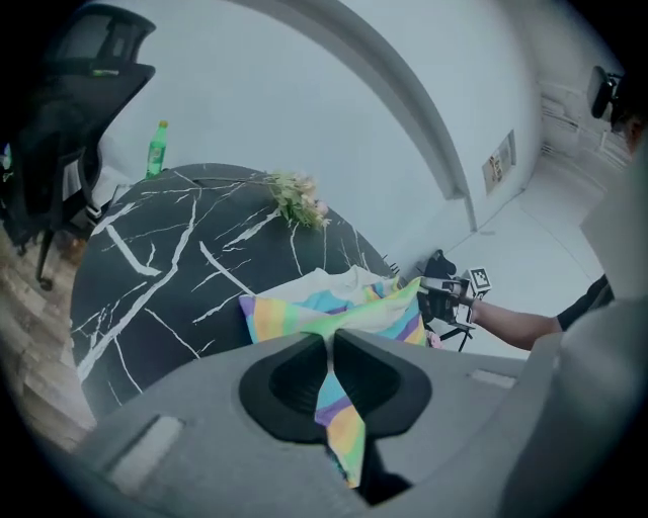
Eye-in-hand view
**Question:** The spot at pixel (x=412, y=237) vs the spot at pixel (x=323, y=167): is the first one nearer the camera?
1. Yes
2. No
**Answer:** 2. No

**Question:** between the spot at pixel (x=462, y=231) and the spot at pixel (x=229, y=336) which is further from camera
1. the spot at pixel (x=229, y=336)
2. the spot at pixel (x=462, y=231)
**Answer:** 2. the spot at pixel (x=462, y=231)

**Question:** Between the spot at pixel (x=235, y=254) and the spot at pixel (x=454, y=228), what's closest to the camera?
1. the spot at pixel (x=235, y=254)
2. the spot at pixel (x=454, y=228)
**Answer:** 1. the spot at pixel (x=235, y=254)

